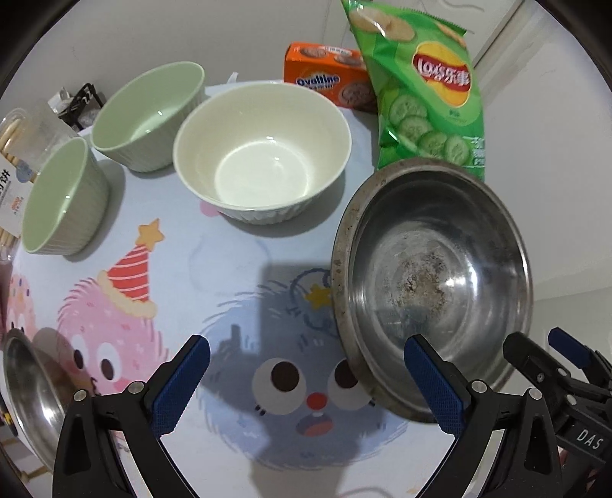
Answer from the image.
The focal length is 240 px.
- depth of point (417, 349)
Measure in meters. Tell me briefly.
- Point (417, 349) lies at roughly 0.09 m from the camera.
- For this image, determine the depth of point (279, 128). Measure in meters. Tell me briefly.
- The estimated depth of point (279, 128) from the camera is 0.17 m.
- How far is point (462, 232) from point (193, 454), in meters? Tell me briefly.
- Measured point to point, point (462, 232) and point (193, 454) are 0.30 m apart.
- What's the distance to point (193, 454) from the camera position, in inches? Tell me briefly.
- The depth of point (193, 454) is 5 in.
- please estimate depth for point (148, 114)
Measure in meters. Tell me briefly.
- The range from the camera to point (148, 114) is 0.17 m.
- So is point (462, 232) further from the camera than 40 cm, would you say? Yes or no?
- No
